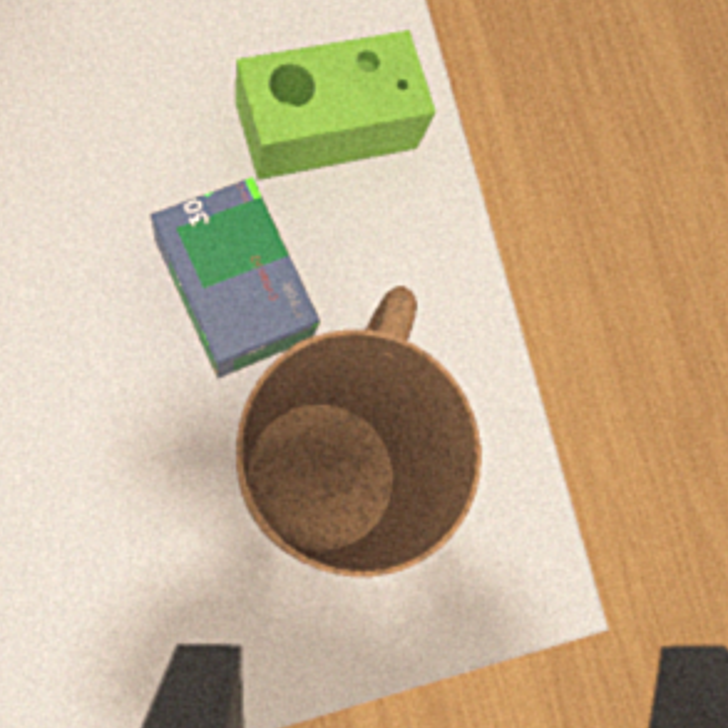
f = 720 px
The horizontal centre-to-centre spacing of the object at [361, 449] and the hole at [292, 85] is 15 cm.
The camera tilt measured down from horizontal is 71°.
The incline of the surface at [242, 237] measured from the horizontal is 0°.
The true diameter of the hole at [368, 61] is 1 cm.
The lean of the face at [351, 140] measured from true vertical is 1°.
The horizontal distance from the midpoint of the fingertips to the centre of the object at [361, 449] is 5 cm.
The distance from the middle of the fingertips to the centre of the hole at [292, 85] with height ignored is 20 cm.
